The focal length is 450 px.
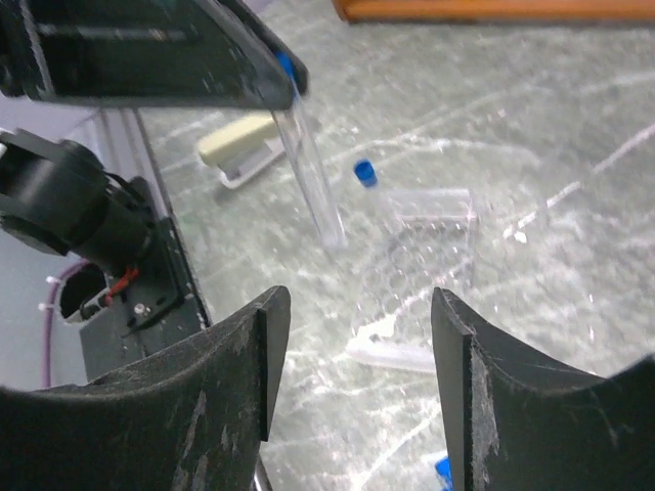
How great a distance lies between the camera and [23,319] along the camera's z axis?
20.33 inches

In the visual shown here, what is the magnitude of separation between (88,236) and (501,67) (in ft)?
1.365

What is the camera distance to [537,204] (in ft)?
1.083

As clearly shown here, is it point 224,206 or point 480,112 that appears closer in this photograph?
point 480,112

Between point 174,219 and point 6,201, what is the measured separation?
0.527 feet

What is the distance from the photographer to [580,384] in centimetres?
6.2

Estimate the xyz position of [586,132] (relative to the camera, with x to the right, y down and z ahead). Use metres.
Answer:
(0.212, -0.093, 0.340)

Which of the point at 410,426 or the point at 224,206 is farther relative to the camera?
the point at 224,206

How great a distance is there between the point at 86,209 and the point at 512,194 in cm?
35.9

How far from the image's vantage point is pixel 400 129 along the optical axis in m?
0.425

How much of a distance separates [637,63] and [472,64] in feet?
0.476

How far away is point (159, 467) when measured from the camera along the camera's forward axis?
68 millimetres

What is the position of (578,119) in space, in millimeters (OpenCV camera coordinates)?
(210, -106, 349)

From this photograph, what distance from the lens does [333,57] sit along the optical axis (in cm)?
52.0

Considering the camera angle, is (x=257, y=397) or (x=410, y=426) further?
(x=410, y=426)

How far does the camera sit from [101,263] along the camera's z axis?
0.455 m

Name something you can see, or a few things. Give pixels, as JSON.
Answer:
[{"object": "clear plastic tube rack", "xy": [429, 256]}, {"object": "clear blue-capped tube", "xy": [314, 194]}]

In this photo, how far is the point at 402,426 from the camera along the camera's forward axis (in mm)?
300
